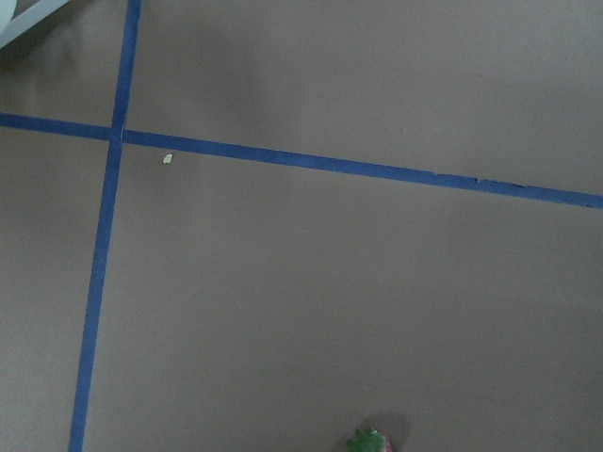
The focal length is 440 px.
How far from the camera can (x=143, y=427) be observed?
31.8 cm

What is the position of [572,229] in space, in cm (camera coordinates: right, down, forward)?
(20.1, 0.1, 32.5)

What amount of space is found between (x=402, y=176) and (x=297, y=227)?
86mm

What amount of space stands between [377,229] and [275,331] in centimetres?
10.6

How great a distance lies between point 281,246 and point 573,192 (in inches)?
8.68

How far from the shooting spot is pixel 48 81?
31.2 cm

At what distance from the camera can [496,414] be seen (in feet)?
1.068

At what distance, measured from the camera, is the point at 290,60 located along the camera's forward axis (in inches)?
12.49

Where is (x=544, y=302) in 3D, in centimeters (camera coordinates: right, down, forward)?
(18.0, 5.5, 32.5)

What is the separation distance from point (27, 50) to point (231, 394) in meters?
0.287

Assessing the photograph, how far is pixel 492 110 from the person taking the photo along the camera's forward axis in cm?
32.2

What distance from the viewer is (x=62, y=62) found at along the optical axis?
312 mm

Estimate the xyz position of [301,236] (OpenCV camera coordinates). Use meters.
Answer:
(0.000, 0.006, 0.320)

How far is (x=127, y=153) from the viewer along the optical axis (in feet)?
1.033

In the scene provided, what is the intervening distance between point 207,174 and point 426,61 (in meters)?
0.179

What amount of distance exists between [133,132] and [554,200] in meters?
0.312

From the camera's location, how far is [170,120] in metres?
0.315

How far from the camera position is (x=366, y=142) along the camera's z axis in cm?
32.0
